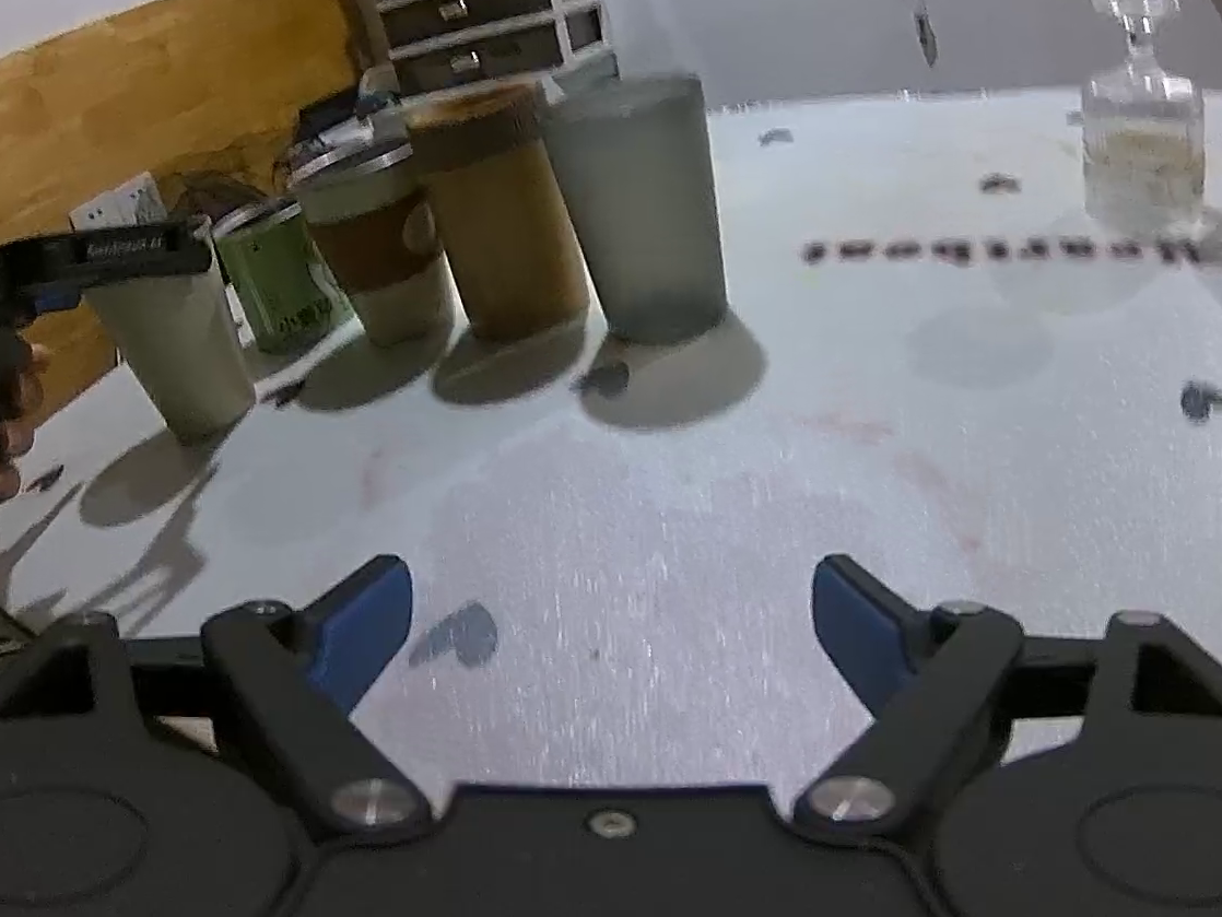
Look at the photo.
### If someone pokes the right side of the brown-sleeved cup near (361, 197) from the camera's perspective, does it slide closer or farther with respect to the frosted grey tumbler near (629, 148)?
farther

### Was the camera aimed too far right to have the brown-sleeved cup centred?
yes

